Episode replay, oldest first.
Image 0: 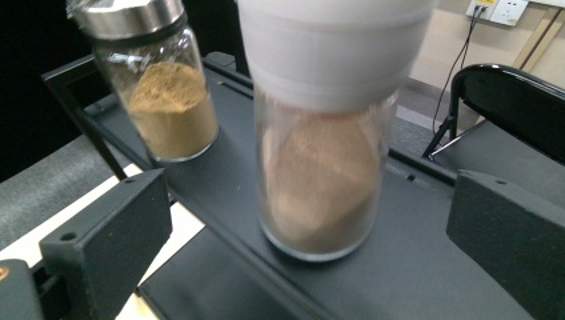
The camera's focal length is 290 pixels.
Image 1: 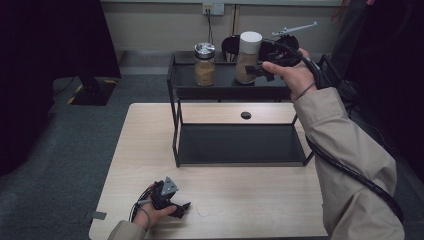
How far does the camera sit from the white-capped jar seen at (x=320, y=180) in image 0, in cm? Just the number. 12.4
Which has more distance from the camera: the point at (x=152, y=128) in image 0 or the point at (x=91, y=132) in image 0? point at (x=91, y=132) in image 0
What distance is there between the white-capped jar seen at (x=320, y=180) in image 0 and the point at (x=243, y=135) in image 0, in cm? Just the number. 12.6
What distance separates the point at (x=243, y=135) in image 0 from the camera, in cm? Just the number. 23.7
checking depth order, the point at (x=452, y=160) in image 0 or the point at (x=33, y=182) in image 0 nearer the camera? point at (x=452, y=160) in image 0
